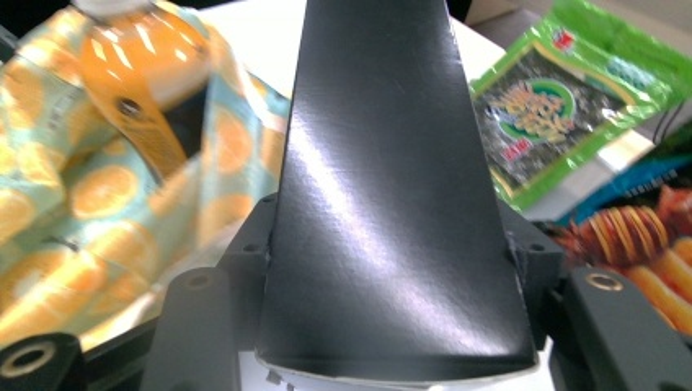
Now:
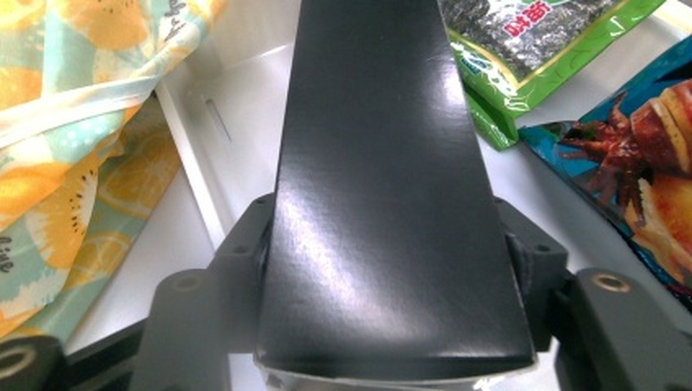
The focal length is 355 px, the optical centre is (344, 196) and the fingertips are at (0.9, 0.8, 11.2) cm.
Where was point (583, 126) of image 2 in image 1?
[555, 228]
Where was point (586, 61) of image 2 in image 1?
[555, 181]
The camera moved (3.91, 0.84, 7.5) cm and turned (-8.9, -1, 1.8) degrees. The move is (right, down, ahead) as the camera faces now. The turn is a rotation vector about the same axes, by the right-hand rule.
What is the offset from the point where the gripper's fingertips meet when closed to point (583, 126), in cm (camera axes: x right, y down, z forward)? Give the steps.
Same point in image 1: (555, 228)
Lens distortion: small
With the camera's turn undone = (555, 228) rotated by (8.9, 1, -1.8) degrees = (563, 166)
Disparity in y = 166 - 126 = 40 px
Pixels from centre = 166 - 196 = -30 px
Depth = (focal length × move down - pixels from centre × move ahead) / disparity = (355 × 0.84 - (-30) × 7.5) / 40 = (298.2 - (-225)) / 40 = 523.2 / 40 = 13.1 cm
Right of the camera = (x - centre x) × depth / focal length = (583 - 344) × 13.1 / 355 = 8.8 cm
Down from the camera = (y - centre y) × depth / focal length = (126 - 196) × 13.1 / 355 = -2.6 cm
Offset = (right, down, depth) - fingertips = (8.8, -2.6, 13.1) - (0.9, 0.8, 11.2) = (7.9, -3.4, 1.9) cm
Between the fingers? no
